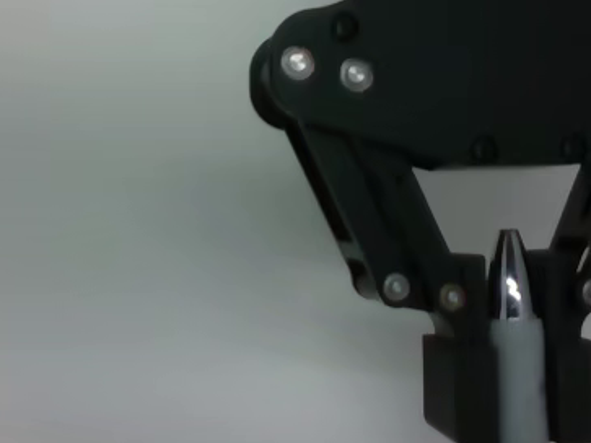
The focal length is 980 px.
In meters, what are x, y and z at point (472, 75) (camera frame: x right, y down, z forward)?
(0.029, -0.024, 0.162)

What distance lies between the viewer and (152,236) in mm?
261

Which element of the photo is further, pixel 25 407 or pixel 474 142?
pixel 25 407

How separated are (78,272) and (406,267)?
119 mm

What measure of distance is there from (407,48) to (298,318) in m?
0.110

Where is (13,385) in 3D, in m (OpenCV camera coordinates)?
(-0.071, 0.041, 0.251)

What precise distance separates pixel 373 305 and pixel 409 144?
9.9cm

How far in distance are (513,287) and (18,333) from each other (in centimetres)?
13.8

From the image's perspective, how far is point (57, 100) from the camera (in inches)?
10.75

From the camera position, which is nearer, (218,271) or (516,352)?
(516,352)

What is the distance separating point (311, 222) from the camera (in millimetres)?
262

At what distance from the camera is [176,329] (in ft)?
0.834

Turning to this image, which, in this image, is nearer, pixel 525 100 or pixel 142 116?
pixel 525 100

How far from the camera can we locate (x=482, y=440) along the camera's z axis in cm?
16.9

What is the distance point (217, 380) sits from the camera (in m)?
0.250

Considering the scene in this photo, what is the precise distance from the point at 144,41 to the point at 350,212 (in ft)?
0.441

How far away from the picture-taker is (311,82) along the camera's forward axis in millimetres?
158

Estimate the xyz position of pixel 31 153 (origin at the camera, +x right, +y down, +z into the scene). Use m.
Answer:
(-0.072, -0.019, 0.269)

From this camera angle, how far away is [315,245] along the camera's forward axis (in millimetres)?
260

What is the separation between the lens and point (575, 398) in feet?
0.556

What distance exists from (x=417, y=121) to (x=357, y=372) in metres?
0.104
